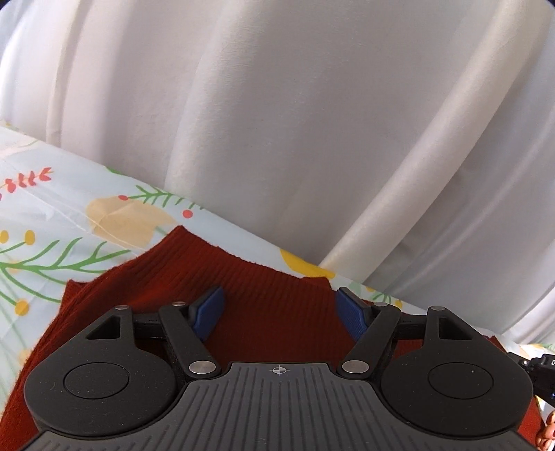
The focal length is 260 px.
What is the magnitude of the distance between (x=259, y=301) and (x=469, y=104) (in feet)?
0.72

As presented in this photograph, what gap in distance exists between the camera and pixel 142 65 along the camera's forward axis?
0.617ft

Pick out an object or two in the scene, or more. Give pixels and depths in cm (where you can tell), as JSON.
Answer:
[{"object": "rust-red ribbed knit garment", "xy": [264, 278], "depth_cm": 16.2}, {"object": "floral sheet", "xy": [52, 215]}]

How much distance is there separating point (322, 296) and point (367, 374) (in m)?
0.11

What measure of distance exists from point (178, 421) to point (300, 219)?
0.23 meters

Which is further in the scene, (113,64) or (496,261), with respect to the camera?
(496,261)

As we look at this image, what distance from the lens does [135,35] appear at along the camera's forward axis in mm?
169

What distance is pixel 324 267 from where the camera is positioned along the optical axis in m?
0.27

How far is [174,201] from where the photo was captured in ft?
0.76

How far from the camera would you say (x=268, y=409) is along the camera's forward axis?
0.05m

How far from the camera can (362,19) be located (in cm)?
15.0

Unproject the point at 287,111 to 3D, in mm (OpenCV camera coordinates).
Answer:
(7, -99, 201)

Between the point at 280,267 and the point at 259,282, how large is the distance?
6.3cm

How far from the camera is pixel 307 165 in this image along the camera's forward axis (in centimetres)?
23.0

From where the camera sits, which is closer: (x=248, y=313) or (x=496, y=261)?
(x=248, y=313)

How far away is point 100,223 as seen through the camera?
16.1 centimetres

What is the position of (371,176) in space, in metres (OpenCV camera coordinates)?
(0.086, -0.050, 0.227)

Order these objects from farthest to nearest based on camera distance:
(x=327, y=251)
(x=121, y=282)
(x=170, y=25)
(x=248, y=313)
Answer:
(x=327, y=251) > (x=170, y=25) > (x=248, y=313) > (x=121, y=282)
